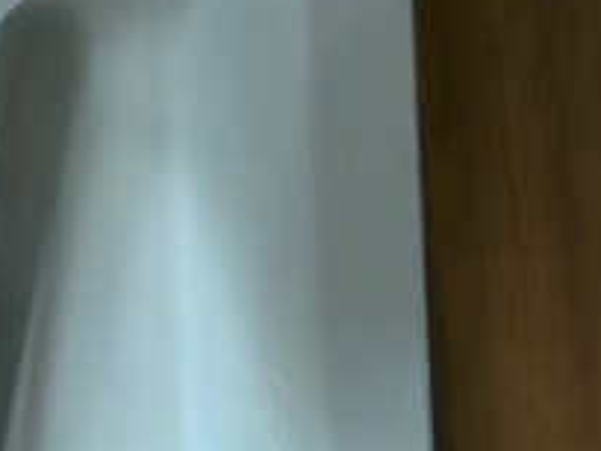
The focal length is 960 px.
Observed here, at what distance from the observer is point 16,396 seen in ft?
0.630

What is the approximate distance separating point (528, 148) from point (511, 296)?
1.44 inches

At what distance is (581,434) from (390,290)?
0.336ft

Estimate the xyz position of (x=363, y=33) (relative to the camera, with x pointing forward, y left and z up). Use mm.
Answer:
(178, -10, 33)

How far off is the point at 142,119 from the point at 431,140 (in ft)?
0.237

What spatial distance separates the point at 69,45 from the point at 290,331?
0.262ft

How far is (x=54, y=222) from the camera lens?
0.200 metres

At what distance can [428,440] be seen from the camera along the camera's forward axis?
0.566 feet

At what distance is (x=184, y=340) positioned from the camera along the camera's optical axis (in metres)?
0.209

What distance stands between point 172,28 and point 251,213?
48mm

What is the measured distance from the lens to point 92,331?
20.1 cm

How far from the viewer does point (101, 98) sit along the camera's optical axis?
20.7 cm

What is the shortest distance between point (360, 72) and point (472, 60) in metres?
0.080

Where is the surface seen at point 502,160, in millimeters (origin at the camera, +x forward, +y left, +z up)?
(250, -47, 15)

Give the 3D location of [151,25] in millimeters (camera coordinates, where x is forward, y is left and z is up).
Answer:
(212, 33, 44)

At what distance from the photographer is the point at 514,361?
0.246 meters

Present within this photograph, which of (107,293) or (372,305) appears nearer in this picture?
(372,305)

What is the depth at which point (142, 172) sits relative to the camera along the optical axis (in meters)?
0.209

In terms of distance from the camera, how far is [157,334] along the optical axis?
207mm
